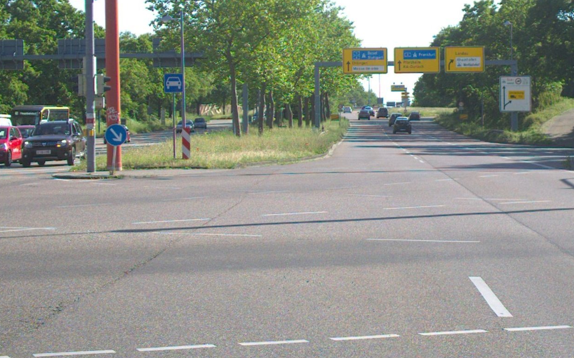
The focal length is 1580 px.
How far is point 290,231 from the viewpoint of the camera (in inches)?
844

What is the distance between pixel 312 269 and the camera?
16471 millimetres

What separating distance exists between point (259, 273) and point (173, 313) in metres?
3.26

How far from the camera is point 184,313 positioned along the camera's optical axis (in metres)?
12.8

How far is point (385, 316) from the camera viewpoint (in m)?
12.6

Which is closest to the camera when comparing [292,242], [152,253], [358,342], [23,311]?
[358,342]

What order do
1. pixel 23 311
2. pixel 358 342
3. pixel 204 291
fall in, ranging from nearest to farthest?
pixel 358 342, pixel 23 311, pixel 204 291

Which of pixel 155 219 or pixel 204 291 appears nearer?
pixel 204 291

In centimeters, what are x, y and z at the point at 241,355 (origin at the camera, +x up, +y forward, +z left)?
(-119, 1075, 30)

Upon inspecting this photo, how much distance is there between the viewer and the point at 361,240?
66.3 ft

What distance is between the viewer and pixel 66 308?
13156 mm

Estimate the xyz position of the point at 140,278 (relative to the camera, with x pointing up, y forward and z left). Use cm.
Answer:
(-96, 1555, 143)

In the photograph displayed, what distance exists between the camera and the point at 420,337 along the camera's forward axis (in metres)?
11.5

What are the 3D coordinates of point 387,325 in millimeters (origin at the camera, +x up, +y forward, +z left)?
(-1123, 12186, -777)

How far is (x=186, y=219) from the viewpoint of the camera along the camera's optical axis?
2448cm

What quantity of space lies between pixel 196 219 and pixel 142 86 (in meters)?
19.5

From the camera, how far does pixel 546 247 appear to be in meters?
19.2

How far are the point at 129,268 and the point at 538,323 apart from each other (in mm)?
5542

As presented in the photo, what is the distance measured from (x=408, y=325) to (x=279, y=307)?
1498mm

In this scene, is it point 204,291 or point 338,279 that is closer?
point 204,291

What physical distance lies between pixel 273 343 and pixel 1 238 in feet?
33.3

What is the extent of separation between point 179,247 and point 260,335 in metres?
7.24

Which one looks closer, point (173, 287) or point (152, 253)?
point (173, 287)
